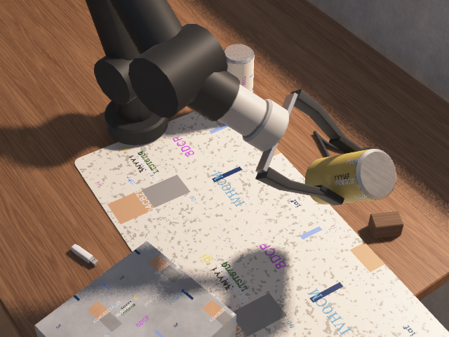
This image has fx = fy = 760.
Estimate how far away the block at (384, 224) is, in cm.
111.8
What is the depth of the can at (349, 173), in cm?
99.8
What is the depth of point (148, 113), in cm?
127.5
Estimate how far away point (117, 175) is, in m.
1.239
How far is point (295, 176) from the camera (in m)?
1.239
